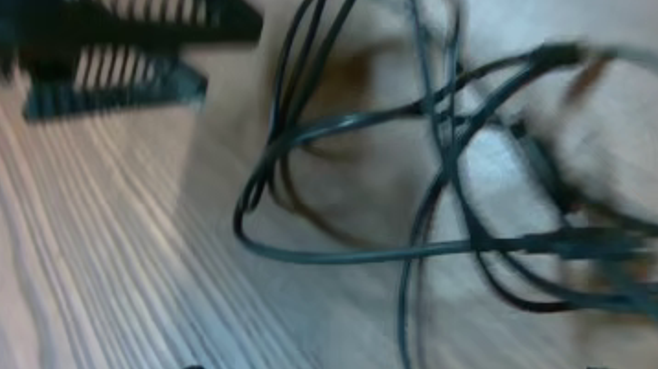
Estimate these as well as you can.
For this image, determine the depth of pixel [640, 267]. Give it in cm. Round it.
17 cm
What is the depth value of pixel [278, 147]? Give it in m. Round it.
0.28 m
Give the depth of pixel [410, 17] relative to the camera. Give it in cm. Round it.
26 cm
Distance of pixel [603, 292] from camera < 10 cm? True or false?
False
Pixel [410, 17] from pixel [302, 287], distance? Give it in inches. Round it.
5 in
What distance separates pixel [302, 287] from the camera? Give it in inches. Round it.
10 in
